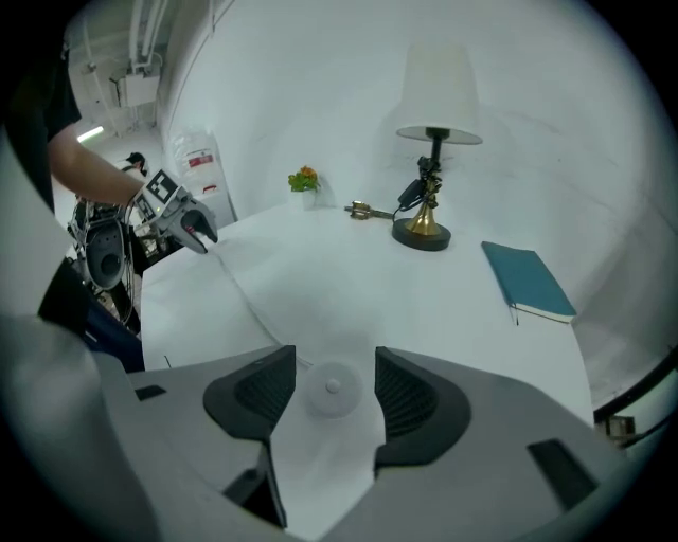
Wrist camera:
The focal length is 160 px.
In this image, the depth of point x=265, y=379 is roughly 6.1 cm.
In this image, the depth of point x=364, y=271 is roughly 26.0 cm.
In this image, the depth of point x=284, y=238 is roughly 37.5 cm.
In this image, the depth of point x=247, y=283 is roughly 24.8 cm.
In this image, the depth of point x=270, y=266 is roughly 28.4 cm.
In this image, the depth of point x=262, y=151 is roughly 61.6 cm.
